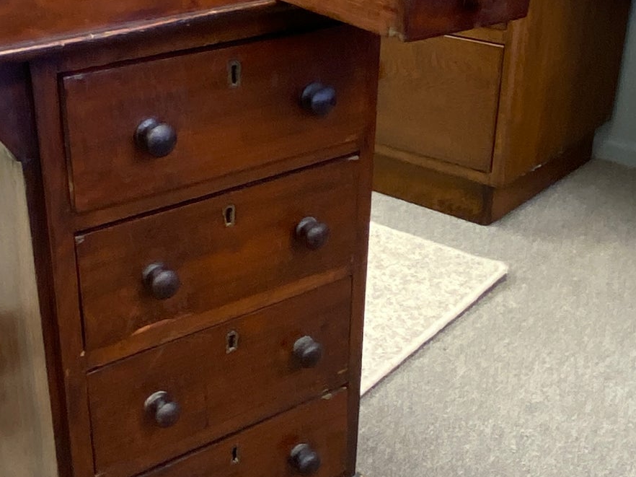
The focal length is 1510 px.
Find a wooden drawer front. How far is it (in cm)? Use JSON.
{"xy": [213, 114], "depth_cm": 130.0}
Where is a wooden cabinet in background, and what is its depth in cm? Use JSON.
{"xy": [575, 14], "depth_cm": 230.5}
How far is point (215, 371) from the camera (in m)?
1.41
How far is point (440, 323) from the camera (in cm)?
203.1
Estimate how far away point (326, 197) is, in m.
1.41
